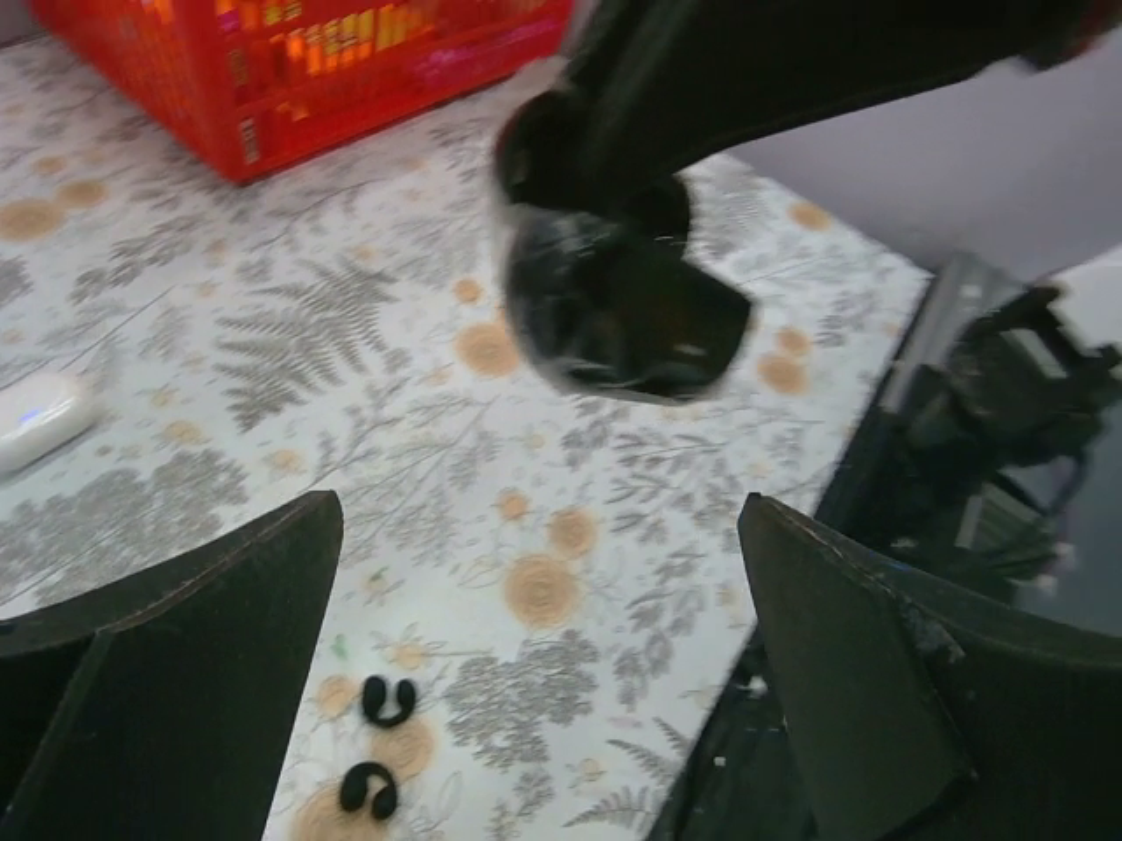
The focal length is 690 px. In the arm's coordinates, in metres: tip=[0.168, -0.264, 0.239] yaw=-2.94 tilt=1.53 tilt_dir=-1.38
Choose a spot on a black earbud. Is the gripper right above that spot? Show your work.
Black earbud: at (356, 780)
Going straight down, the gripper lands at: (541, 509)
Error right in the image ≈ -0.034 m
Error up in the image ≈ -0.018 m
Image right, in the arm's axes = (cos(yaw), sin(yaw)) = (cos(-2.94), sin(-2.94)) = (-0.980, -0.200)
Image up, in the arm's axes = (-sin(yaw), cos(yaw)) = (0.200, -0.980)
Move = error right * image right + error up * image up = -0.034 * (-0.980, -0.200) + (-0.018) * (0.200, -0.980) = (0.030, 0.024) m
Target = tip + move = (0.168, -0.264) + (0.030, 0.024) = (0.198, -0.240) m
Length of the move = sqrt(0.030^2 + 0.024^2) = 0.038 m
Lined up (within 0.02 m)? 0.038 >= 0.02, so no
